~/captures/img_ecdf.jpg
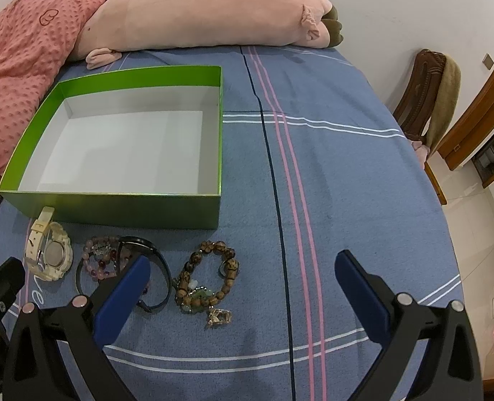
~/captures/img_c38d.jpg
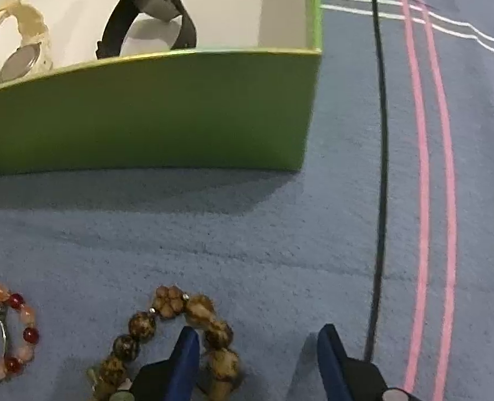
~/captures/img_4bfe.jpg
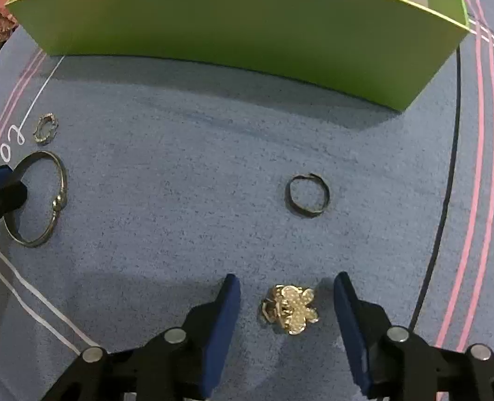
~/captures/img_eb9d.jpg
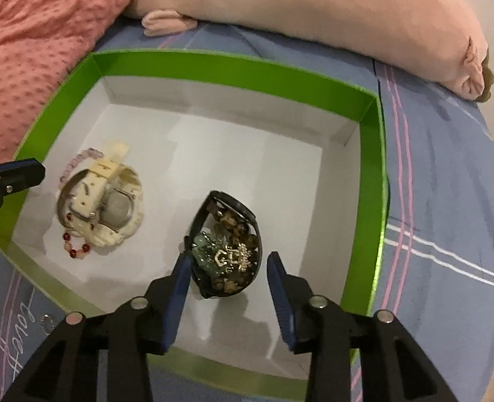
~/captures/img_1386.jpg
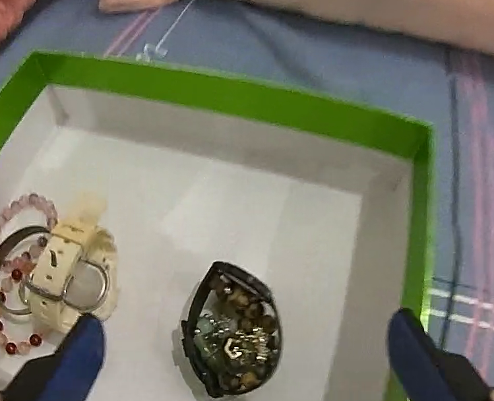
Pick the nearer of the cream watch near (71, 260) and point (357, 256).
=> cream watch near (71, 260)
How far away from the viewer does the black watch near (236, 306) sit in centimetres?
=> 21.6
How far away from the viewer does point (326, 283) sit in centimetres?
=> 24.6
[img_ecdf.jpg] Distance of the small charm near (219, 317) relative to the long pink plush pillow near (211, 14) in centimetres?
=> 52.2
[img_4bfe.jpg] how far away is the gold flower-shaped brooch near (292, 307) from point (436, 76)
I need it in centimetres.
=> 17.0
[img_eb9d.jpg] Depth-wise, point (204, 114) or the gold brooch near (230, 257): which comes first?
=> gold brooch near (230, 257)
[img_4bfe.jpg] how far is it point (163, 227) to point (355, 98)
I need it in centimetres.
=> 12.5
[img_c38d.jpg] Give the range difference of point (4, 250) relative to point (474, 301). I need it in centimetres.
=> 2.6
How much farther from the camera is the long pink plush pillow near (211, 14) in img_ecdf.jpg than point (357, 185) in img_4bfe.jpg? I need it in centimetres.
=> 19.3
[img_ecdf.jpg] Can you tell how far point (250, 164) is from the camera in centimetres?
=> 30.4
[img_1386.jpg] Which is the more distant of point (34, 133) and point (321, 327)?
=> point (34, 133)
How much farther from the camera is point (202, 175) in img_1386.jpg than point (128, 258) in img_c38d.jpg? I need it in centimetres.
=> 14.2
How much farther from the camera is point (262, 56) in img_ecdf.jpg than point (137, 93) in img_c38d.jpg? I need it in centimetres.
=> 33.8
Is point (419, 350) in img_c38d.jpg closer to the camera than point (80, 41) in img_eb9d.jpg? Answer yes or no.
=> yes
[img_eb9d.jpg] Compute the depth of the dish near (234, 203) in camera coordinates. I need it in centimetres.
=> 15.3
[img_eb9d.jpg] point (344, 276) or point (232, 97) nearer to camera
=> point (344, 276)
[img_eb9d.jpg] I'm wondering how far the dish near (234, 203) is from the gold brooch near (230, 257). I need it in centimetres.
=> 3.5
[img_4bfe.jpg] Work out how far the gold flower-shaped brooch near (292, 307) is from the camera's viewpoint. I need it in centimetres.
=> 11.9
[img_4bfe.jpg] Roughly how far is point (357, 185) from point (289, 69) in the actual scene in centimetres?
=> 7.2
